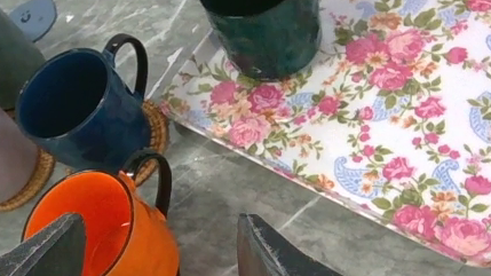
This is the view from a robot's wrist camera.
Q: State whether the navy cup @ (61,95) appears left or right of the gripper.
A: left
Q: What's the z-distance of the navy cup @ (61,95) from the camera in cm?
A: 44 centimeters
